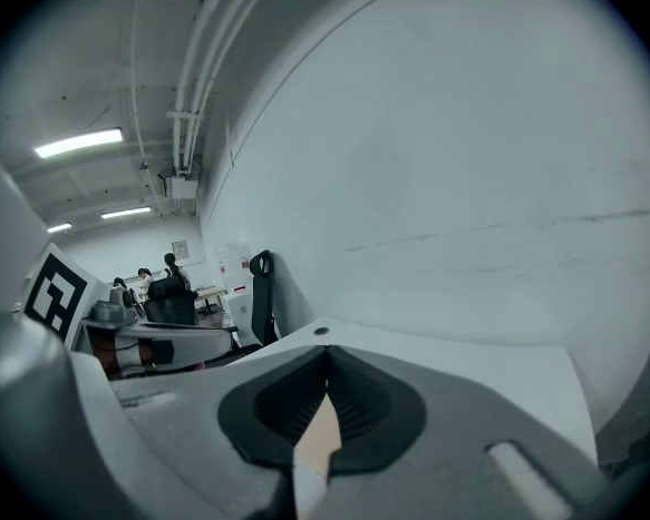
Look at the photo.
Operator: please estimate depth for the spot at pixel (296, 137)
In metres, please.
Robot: 0.749 m
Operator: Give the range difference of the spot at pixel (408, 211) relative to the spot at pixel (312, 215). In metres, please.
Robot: -0.307 m
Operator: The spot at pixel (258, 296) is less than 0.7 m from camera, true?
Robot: no
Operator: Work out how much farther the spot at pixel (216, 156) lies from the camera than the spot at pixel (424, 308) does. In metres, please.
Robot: 1.501 m
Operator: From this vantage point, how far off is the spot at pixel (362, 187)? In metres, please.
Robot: 0.553 m
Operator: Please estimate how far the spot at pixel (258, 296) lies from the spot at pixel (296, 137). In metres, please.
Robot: 1.013 m
